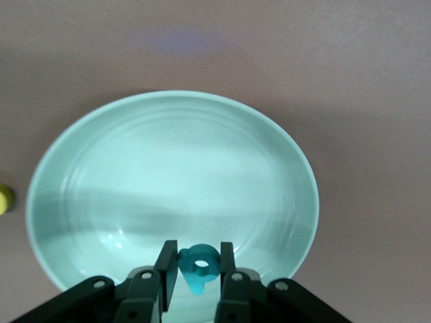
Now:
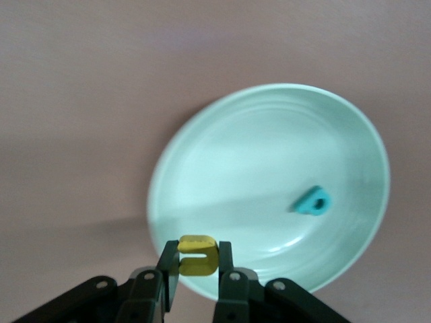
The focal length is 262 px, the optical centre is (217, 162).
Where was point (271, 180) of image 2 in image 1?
[191, 198]
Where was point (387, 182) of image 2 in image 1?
[312, 234]
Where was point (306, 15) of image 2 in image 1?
[273, 24]
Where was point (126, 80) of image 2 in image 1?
[34, 35]
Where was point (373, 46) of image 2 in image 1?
[340, 83]
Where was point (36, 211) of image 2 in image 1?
out of view
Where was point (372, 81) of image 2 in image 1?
[329, 121]
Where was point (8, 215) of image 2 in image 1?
out of view
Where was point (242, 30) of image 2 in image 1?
[194, 18]
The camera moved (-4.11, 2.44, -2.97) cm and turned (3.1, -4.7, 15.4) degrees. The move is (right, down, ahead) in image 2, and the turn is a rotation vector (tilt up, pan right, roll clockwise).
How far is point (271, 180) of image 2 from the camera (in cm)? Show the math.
Same point in image 1: (191, 198)
Lens distortion: small
Without the rotation = (191, 198) rotated by (-3.1, 4.7, -15.4) degrees = (225, 215)
Disparity in x = 225 − 271 = -46 px
Pixels from centre = 225 − 217 = 8 px
Depth = (focal length × move right − pixels from centre × move ahead) ÷ disparity = (262 × (-4.11) − 8 × (-2.97)) ÷ (-46) = (-1076.82 − (-23.76)) ÷ (-46) = -1053.06 ÷ (-46) = 22.9 cm
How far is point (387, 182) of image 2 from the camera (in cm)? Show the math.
Same point in image 1: (312, 234)
Lens distortion: small
Without the rotation = (312, 234) rotated by (-3.1, 4.7, -15.4) degrees = (357, 220)
Disparity in y = 220 − 182 = 38 px
Pixels from centre = 220 − 162 = 58 px
Depth = (focal length × move down − pixels from centre × move ahead) ÷ disparity = (262 × 2.44 − 58 × (-2.97)) ÷ 38 = (639.28 − (-172.26)) ÷ 38 = 811.54 ÷ 38 = 21.4 cm
